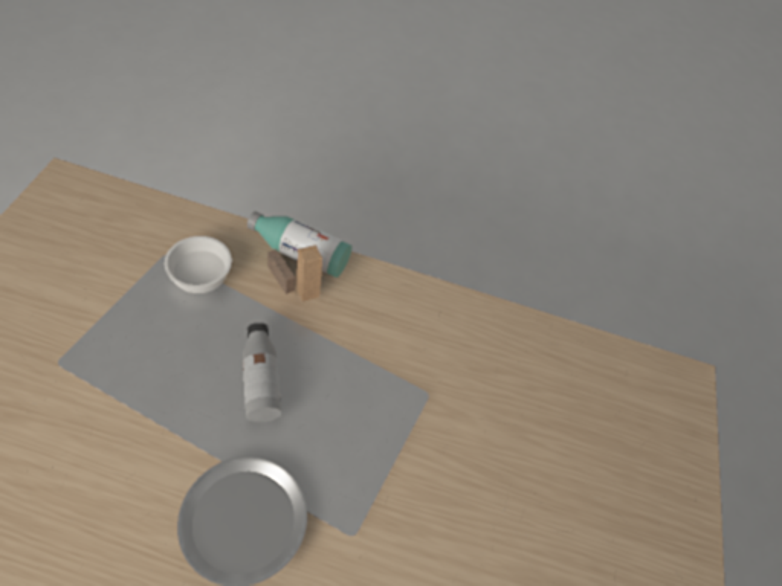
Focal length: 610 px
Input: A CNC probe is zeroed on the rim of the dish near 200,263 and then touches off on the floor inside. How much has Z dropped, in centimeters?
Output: 2.3
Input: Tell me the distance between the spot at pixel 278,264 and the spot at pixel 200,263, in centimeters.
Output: 12.5
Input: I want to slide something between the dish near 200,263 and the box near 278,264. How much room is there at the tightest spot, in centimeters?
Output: 5.4
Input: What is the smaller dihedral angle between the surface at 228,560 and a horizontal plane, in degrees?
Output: 0
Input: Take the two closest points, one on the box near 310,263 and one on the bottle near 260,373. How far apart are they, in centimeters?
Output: 7.8
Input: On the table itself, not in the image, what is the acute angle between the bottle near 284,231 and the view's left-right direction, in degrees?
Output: 24
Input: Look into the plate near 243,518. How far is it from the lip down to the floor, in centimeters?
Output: 1.1
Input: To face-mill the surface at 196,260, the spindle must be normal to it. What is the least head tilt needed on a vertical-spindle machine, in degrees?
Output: 1
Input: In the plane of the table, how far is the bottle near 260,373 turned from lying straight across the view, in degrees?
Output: 80
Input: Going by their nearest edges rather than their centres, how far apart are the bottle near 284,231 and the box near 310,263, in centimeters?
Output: 1.6
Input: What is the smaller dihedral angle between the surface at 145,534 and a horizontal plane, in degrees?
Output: 0
